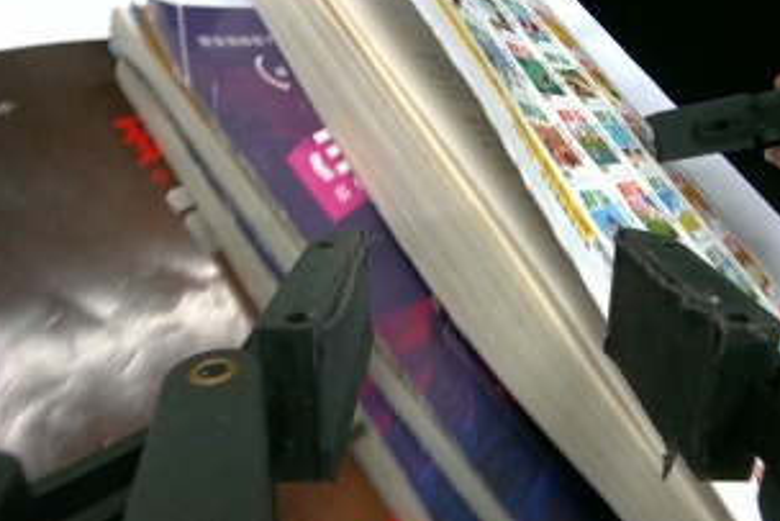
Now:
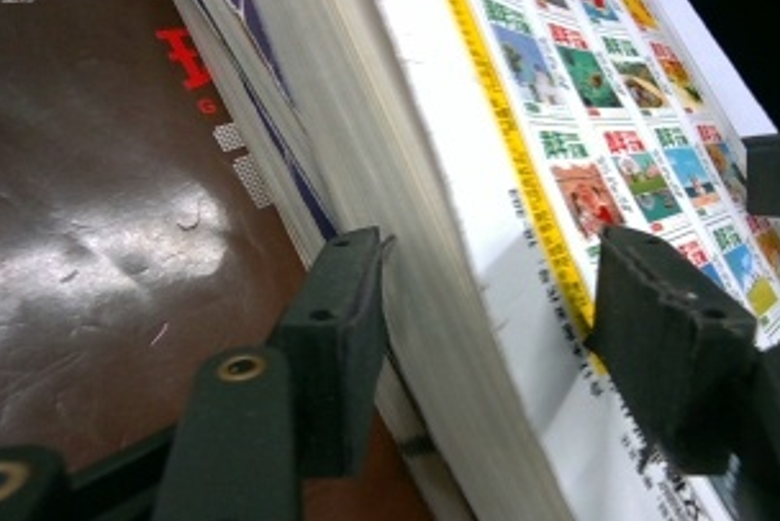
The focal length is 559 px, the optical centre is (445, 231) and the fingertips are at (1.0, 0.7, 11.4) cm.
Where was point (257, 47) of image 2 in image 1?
[205, 112]
